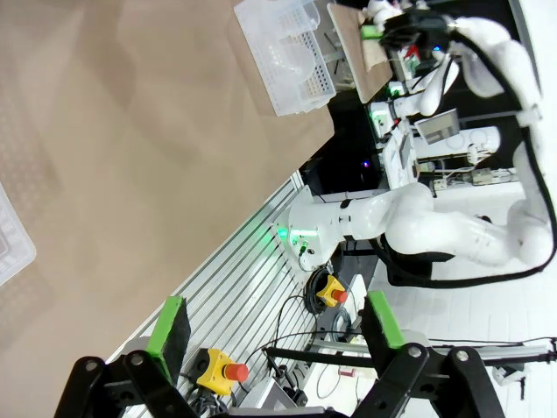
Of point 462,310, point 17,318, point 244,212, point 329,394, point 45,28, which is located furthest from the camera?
point 462,310

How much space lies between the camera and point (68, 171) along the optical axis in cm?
30.7

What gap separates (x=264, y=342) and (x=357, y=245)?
8.042ft

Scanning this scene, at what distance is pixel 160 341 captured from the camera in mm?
103

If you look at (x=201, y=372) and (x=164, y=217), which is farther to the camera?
(x=201, y=372)

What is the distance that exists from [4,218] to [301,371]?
874 mm

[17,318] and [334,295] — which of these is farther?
[334,295]

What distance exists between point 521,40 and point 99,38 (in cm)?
494.4

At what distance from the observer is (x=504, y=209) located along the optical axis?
11.705 feet

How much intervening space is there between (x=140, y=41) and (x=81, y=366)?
458mm

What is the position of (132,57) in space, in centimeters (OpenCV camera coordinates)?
(-20.8, -21.8, 38.6)

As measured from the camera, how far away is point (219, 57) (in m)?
0.54

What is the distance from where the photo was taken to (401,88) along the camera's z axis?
2289mm

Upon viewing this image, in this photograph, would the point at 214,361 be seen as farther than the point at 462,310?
No

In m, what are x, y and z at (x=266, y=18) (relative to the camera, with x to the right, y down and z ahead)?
(-0.023, -0.386, 0.565)

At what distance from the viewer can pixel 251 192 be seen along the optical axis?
0.58m

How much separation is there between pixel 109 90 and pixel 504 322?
10.612 feet

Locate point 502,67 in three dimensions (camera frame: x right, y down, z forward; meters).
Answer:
(0.427, -0.272, 0.455)

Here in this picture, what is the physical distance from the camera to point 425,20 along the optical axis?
0.50m

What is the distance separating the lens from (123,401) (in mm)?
86

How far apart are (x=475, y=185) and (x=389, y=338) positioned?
5.20 metres

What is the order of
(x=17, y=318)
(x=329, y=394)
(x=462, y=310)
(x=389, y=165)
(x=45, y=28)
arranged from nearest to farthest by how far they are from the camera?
1. (x=17, y=318)
2. (x=45, y=28)
3. (x=329, y=394)
4. (x=389, y=165)
5. (x=462, y=310)

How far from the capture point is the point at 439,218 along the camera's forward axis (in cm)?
67.5
